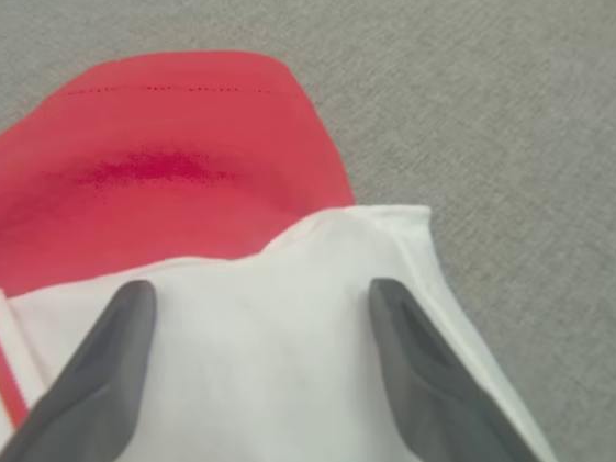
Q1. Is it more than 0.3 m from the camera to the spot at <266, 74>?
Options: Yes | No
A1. No

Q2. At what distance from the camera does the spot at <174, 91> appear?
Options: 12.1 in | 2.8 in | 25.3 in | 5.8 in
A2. 5.8 in

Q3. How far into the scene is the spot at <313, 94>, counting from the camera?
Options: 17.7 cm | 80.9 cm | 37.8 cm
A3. 17.7 cm

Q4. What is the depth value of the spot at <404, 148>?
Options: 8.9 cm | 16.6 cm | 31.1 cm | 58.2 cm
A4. 16.6 cm

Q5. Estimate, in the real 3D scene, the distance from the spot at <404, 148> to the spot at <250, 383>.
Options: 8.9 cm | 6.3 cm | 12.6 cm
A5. 8.9 cm

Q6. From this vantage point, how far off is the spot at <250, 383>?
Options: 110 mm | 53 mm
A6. 110 mm

